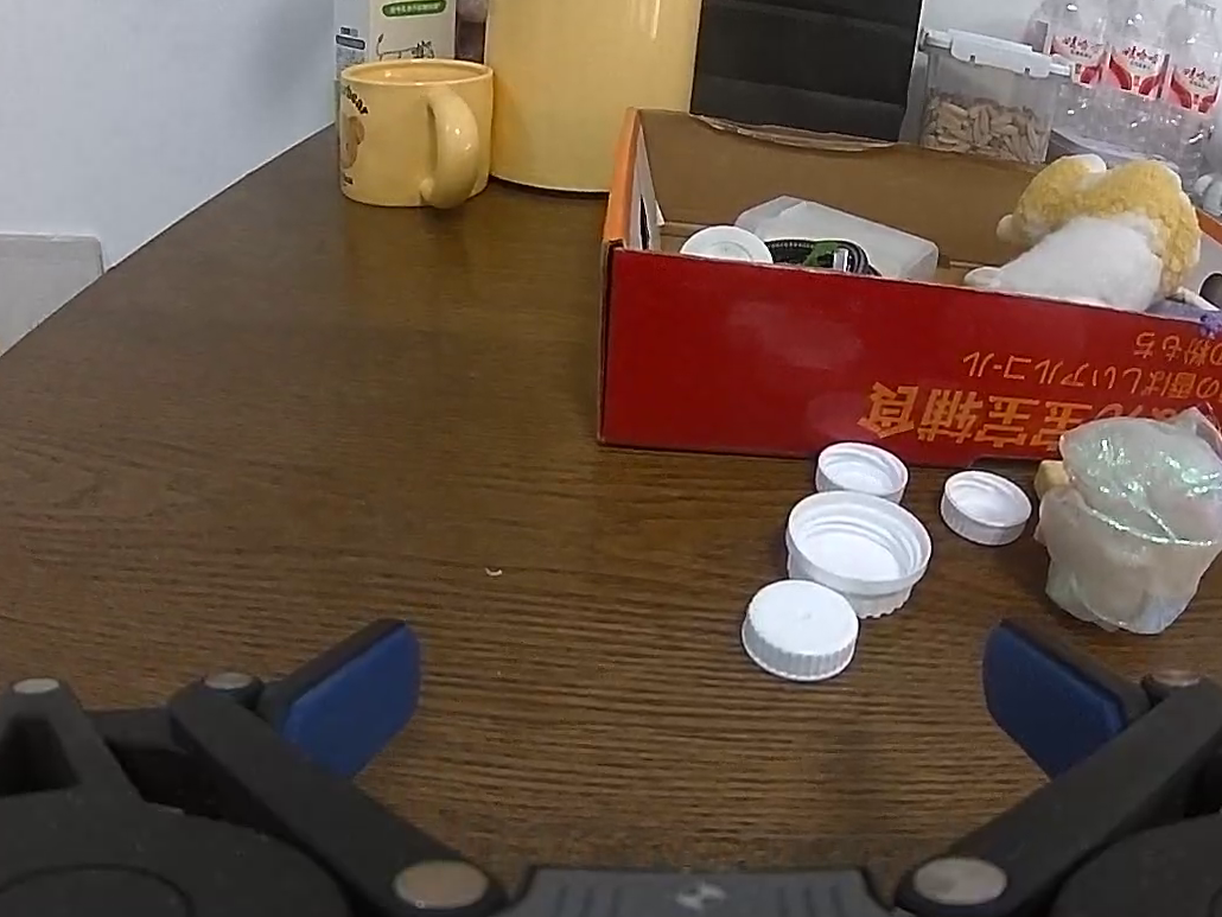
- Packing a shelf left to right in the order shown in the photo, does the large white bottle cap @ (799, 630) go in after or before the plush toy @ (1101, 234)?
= before
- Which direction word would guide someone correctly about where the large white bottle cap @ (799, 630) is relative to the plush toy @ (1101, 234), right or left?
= left
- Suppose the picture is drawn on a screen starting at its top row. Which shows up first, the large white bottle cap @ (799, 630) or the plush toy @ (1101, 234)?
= the plush toy
